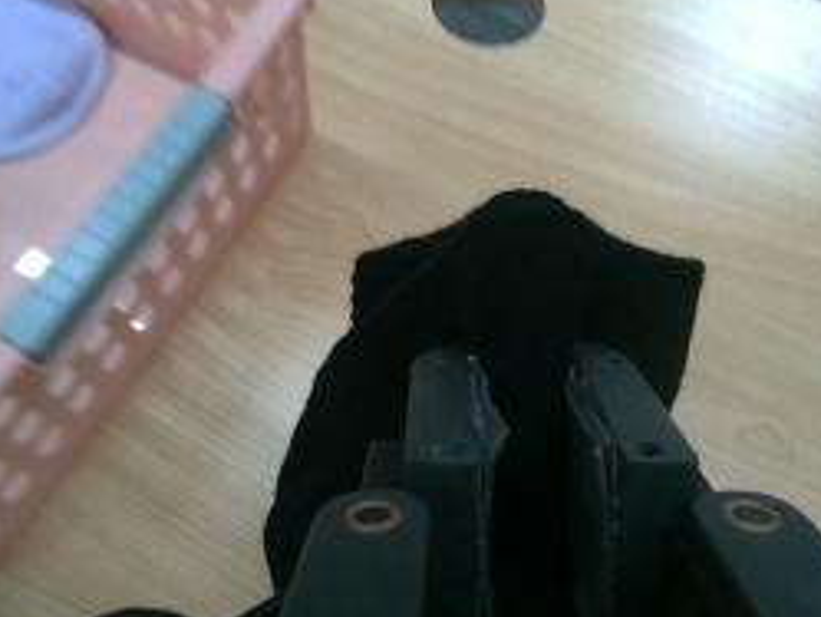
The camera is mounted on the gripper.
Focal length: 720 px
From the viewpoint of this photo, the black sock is 0.10 m away.
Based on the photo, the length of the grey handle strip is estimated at 0.08 m.
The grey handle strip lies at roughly 0.17 m from the camera.
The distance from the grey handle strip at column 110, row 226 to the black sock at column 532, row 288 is 0.12 m.
